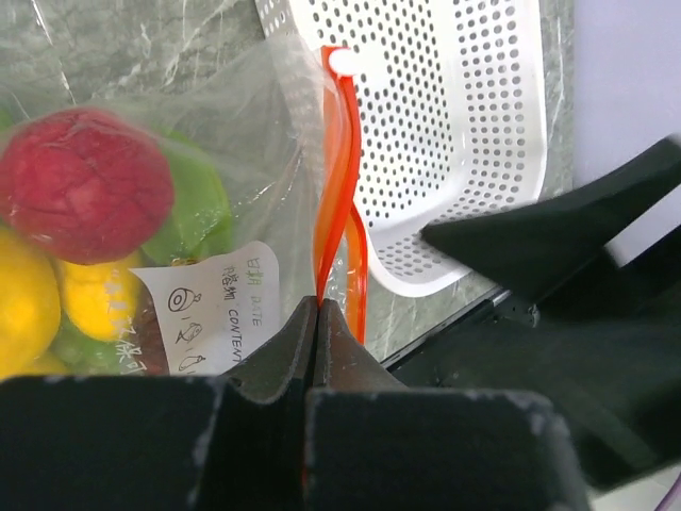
farther from camera (point <501, 83> vs point <77, 224>) ... point <501, 83>
farther from camera (point <601, 86> vs point <474, 50>) ... point <601, 86>
farther from camera (point <590, 203> vs point <652, 405>) ... point <590, 203>
lens-to-point <204, 108> distance (millimeters) ... 292
distance from point <501, 83> to point <204, 108> (millimeters) ... 278
Euclidean point <652, 405>–point <601, 86> (millimeters) ... 612
point <474, 50> distance from point <77, 224> (millimeters) ... 377
